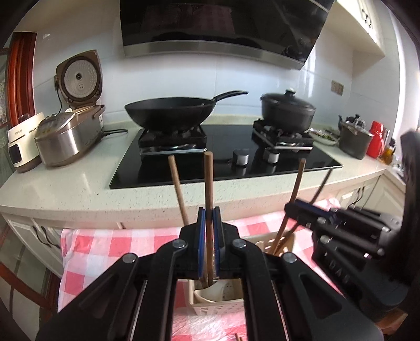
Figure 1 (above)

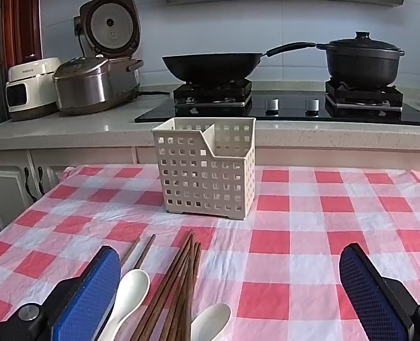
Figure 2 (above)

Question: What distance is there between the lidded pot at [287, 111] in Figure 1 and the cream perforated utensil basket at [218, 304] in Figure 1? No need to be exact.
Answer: Estimated: 58 centimeters.

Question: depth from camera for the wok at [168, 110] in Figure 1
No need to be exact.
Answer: That's 38 centimeters.

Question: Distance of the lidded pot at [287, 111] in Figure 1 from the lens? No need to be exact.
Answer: About 50 centimeters.

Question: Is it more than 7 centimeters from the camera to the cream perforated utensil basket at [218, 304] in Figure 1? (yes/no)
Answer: yes

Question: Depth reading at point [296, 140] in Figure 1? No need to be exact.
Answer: Its depth is about 56 centimeters.

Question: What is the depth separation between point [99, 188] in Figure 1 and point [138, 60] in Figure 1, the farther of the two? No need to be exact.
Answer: 25 centimeters farther.

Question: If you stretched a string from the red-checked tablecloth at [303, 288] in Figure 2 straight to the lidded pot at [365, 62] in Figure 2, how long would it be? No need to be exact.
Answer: Around 66 centimeters.

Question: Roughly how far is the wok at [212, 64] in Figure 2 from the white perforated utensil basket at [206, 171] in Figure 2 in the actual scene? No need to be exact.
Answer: ~44 centimeters

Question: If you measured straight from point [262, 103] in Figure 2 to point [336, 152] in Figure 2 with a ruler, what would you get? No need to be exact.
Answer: About 31 centimeters.

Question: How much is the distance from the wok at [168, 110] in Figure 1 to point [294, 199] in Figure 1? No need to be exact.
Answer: Looks like 36 centimeters.

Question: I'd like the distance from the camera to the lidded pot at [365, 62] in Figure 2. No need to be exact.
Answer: Close to 71 centimeters.

